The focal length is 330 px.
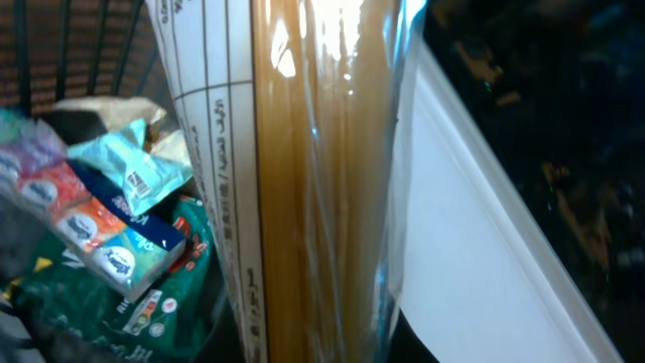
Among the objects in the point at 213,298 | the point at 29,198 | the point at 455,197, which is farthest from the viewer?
the point at 455,197

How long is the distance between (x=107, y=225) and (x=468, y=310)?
447mm

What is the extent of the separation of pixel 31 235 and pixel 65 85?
0.179 meters

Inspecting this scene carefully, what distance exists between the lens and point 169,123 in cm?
44.0

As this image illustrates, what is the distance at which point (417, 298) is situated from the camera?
451 millimetres

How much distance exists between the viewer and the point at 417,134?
438mm

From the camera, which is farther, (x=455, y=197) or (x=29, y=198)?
(x=455, y=197)

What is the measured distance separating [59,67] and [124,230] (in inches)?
8.36

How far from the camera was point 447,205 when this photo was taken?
1.393 feet

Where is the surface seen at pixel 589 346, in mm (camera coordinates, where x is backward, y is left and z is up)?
(-418, -348, -215)

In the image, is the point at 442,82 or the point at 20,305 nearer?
the point at 20,305

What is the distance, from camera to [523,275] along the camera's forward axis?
408 mm

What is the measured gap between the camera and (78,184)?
1.094 feet

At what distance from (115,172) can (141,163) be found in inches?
1.11

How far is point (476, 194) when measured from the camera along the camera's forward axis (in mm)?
410

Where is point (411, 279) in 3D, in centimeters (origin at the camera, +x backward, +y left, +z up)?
(-45.0, -12.7, -13.8)

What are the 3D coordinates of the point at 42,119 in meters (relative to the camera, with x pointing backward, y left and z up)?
(-0.400, 0.342, 0.074)

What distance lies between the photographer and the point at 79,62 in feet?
1.249

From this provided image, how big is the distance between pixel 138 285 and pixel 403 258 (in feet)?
1.054

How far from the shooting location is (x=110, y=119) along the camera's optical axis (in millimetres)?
405

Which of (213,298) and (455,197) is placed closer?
(213,298)

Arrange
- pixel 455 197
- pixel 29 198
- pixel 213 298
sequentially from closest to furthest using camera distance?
1. pixel 29 198
2. pixel 213 298
3. pixel 455 197

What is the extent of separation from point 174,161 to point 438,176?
331mm
